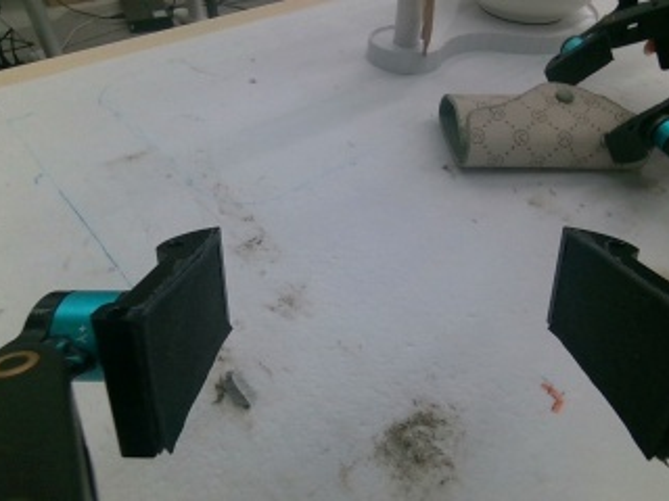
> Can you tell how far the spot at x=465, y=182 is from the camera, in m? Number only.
0.249
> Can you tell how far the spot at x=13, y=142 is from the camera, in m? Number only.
0.263
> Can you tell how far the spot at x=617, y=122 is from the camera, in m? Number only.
0.245
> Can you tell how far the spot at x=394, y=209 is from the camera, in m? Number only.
0.232
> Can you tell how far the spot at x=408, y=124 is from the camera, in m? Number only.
0.290
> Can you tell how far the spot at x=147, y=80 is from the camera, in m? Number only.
0.319
